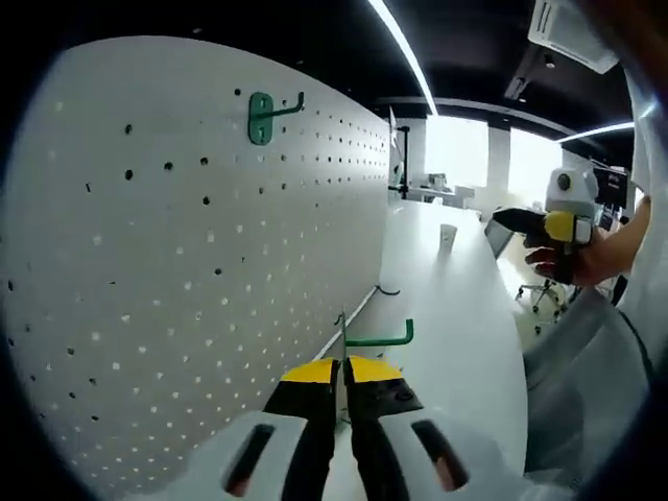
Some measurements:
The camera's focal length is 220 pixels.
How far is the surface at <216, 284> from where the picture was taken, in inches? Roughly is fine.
6 in

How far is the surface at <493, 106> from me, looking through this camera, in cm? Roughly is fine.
306 cm

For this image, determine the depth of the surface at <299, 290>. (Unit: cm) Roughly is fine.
24 cm

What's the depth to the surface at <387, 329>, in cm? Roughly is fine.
39 cm

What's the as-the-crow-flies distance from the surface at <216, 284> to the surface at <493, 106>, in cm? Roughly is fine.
557 cm

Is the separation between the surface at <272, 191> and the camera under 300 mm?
yes

